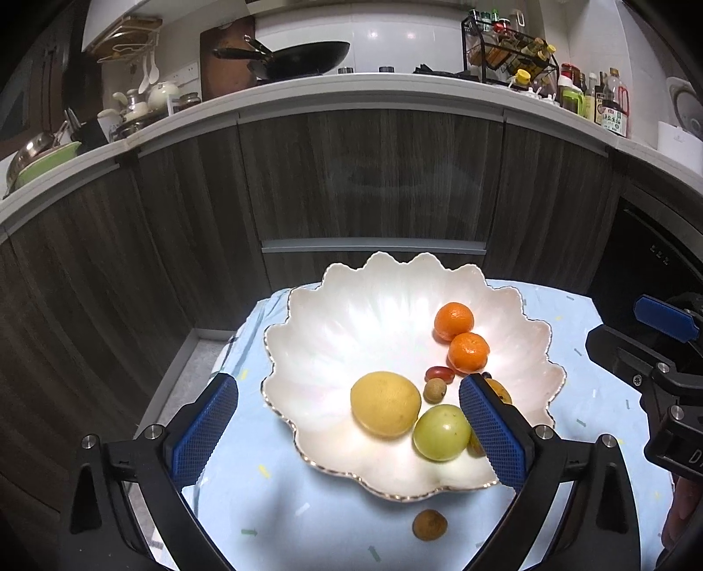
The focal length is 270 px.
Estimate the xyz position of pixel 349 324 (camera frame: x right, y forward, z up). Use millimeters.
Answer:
(2, 315, -29)

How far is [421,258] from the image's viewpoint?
334 millimetres

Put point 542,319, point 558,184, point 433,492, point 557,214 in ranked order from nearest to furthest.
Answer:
point 433,492 → point 542,319 → point 558,184 → point 557,214

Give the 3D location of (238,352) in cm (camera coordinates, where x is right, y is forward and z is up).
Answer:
(-12.9, 29.7, -6.3)

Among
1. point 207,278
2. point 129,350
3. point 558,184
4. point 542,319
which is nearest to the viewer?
point 542,319

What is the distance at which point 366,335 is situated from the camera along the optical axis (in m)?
0.315

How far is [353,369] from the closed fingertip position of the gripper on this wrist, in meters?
0.155

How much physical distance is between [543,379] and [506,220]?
0.496 metres

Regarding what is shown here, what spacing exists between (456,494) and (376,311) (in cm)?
22.6

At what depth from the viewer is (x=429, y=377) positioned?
0.253 m

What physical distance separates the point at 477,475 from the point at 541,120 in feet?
2.207

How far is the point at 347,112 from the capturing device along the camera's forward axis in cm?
45.3

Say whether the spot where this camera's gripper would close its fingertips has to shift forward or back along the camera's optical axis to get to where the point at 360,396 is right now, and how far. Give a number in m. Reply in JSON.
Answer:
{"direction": "forward", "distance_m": 0.072}

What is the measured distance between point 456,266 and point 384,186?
27.8 cm

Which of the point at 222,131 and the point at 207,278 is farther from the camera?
the point at 207,278

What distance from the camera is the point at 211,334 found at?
36.29 inches

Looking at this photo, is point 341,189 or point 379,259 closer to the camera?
point 379,259

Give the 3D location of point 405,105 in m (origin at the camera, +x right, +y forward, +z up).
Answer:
(0.115, 0.431, 0.390)

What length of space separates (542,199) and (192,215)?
907 millimetres

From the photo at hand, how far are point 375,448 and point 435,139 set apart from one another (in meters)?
0.554

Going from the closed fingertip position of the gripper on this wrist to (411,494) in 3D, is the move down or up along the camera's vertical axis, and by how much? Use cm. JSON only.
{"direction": "down", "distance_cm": 8.3}

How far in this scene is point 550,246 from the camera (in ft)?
1.897

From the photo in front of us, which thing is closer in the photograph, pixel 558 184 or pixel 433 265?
pixel 433 265

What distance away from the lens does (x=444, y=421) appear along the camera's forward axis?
0.182 meters

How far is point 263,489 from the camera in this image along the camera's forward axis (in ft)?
0.591

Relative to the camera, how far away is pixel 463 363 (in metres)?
0.249

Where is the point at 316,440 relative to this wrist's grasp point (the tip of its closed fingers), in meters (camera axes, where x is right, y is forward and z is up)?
(-0.024, 0.055, -0.073)
